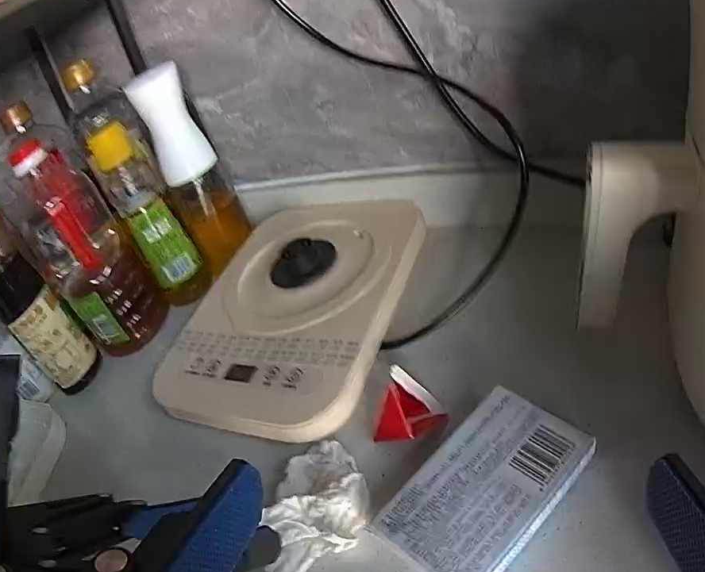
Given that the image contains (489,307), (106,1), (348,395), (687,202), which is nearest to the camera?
(687,202)

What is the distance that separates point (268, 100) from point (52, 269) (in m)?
0.250

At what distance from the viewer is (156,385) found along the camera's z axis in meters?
0.354

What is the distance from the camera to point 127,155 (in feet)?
1.278

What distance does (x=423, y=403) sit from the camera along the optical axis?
286 millimetres

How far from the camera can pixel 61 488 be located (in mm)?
341

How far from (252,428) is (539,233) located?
260 mm

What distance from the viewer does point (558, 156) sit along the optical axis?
0.350 metres

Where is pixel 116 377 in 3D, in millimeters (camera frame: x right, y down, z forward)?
(-230, 81, 424)

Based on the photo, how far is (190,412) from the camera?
320 mm

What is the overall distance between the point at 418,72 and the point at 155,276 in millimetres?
303

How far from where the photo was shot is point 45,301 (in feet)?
1.282

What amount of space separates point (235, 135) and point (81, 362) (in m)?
0.265

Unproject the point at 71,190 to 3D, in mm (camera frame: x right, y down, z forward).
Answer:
(-254, -86, 378)

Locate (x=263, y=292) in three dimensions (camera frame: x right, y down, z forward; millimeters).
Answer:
(-71, 5, 388)

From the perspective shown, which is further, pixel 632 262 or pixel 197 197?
pixel 197 197

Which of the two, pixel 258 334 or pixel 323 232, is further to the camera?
pixel 323 232

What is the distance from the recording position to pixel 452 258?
1.233 feet

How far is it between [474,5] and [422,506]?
0.320 meters

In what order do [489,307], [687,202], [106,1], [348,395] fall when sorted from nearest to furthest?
[687,202] < [348,395] < [489,307] < [106,1]

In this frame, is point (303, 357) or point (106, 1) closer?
point (303, 357)

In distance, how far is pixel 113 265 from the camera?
1.352 ft

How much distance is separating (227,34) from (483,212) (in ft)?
0.905
